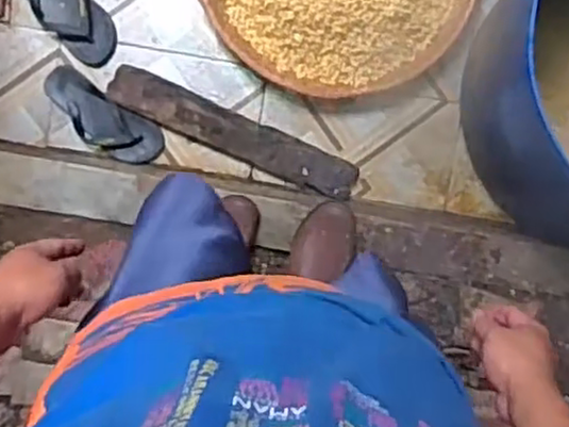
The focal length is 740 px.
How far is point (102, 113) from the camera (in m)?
1.425
